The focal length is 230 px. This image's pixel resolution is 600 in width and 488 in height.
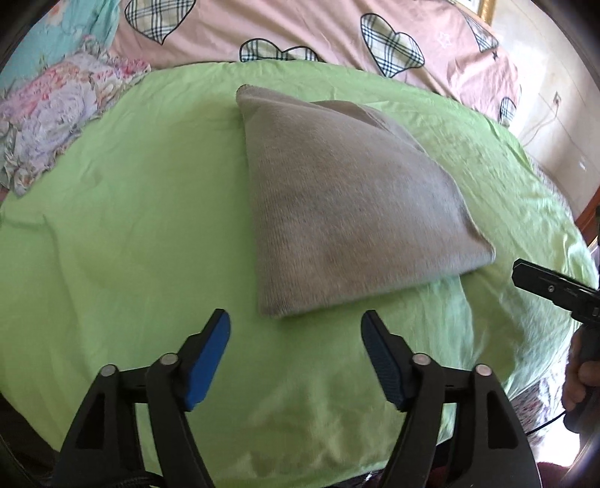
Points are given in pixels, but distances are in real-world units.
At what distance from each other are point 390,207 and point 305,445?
18.1cm

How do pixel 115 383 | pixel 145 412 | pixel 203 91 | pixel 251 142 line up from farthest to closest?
pixel 203 91 > pixel 251 142 > pixel 145 412 > pixel 115 383

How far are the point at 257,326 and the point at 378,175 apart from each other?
0.150 meters

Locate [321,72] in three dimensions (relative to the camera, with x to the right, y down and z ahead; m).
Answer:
(0.062, -0.422, 0.420)

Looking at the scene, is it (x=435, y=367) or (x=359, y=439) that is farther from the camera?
(x=359, y=439)

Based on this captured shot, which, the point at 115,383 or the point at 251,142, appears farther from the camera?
the point at 251,142

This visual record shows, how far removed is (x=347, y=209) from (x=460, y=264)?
115 millimetres

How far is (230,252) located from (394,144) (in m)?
0.201

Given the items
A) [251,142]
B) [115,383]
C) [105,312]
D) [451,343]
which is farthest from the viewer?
[251,142]

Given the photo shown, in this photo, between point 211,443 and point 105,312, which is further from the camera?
point 105,312

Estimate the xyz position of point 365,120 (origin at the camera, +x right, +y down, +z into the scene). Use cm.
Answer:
(9.2, -17.4, 25.9)

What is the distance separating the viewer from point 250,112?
234 millimetres

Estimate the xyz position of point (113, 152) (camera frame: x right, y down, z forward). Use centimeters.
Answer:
(-26.3, -14.5, 23.5)

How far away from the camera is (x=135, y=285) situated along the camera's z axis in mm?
143

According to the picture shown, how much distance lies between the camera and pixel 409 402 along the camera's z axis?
0.059 metres

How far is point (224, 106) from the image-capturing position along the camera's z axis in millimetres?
308

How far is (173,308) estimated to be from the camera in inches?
5.54

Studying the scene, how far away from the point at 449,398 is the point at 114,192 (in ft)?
1.037

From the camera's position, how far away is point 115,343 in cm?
11.6

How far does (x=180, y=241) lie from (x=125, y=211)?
80mm

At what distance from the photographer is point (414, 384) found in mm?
64

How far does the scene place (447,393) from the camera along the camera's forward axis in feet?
0.198

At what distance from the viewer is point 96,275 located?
136 millimetres

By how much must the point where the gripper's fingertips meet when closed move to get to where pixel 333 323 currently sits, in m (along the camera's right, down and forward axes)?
(0.026, 0.012, 0.018)

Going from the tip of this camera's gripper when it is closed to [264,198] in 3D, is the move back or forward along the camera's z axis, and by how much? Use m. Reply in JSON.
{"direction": "forward", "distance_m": 0.030}

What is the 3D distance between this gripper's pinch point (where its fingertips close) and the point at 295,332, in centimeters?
2.0

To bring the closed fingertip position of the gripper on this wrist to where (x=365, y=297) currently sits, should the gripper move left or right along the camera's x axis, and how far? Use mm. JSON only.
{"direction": "right", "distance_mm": 51}
